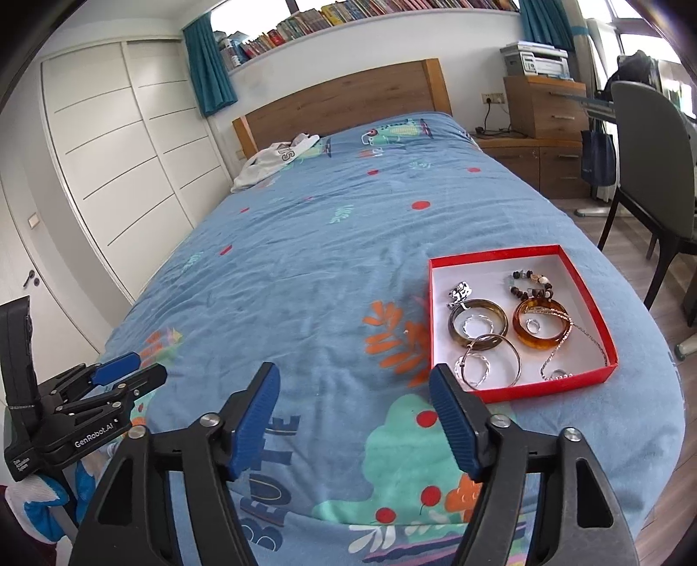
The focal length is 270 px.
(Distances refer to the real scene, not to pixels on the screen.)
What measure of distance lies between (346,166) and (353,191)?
36.9 cm

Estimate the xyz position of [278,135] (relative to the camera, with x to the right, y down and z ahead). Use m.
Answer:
(-0.572, -1.207, 1.690)

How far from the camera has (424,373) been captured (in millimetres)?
283

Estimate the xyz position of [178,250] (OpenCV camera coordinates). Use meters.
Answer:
(-0.776, -0.204, 0.988)

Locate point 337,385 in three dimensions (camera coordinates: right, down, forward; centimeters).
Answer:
(-2.0, 10.3, 30.3)

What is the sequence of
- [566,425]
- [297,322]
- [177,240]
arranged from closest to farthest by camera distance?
[566,425] < [297,322] < [177,240]

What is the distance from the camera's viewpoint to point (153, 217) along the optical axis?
121.6 centimetres

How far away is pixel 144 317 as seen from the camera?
62.6 centimetres

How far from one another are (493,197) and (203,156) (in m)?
2.072

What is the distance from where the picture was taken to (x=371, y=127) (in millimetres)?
1328

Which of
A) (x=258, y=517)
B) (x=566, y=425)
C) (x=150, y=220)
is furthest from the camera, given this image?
(x=150, y=220)

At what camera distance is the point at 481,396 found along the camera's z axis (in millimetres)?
218

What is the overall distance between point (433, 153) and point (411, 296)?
84.5 cm

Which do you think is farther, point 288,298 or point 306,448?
point 288,298

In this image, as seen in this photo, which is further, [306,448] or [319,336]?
[319,336]

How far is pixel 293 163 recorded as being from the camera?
4.589 ft

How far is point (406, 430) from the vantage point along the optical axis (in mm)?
237

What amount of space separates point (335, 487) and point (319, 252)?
42.8 centimetres

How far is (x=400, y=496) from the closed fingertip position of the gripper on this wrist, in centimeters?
16.8

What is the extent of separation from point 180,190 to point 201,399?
1685 mm

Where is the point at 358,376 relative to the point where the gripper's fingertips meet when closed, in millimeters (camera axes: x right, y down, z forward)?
(3, 56, 176)

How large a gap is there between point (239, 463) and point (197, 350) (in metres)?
0.450

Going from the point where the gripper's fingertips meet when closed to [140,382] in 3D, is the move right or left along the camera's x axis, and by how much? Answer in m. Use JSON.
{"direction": "left", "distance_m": 0.167}

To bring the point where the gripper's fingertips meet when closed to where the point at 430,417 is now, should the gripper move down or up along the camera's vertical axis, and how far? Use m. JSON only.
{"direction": "down", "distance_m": 0.082}

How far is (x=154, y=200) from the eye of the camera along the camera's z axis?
4.002 feet

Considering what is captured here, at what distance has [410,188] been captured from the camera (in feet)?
2.263

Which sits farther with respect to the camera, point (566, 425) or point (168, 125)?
point (168, 125)
